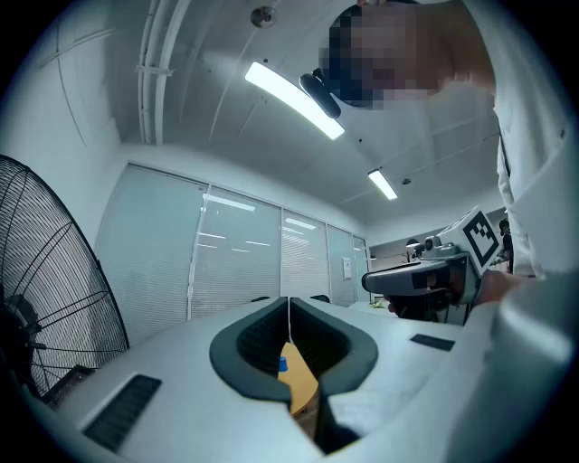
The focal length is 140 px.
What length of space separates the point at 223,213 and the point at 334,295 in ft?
7.819

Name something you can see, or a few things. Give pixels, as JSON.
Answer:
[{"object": "table", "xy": [301, 388]}, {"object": "blue cup", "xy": [283, 364]}]

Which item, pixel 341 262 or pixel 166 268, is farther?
pixel 341 262

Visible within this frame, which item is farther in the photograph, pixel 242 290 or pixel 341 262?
pixel 341 262

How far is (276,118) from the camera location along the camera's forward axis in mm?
1756

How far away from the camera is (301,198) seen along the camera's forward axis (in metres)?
2.540

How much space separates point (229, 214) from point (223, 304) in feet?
3.487

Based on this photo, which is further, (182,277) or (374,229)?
(374,229)

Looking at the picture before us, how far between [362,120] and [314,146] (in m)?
0.995

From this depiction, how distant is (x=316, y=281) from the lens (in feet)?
7.309

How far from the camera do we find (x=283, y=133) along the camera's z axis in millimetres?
1995

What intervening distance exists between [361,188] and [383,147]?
3.802 feet

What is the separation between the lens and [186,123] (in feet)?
4.641

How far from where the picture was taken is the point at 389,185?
2166 mm

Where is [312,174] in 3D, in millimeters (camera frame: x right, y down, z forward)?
(548, -1309, 2877)

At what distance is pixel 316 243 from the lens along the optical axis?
96.97 inches

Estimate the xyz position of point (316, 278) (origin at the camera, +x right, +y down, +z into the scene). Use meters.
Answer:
(0.484, 0.785, 2.250)

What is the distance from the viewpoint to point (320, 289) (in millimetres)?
2242
